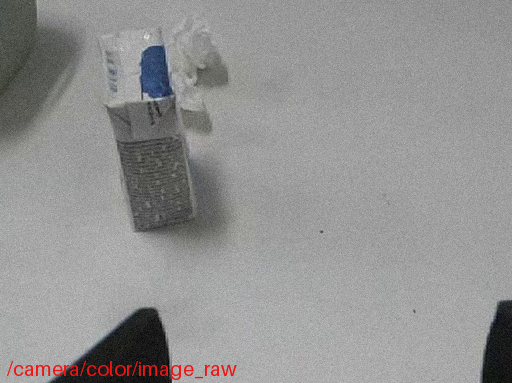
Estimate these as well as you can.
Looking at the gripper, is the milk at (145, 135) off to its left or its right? left
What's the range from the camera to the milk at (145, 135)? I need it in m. 0.331
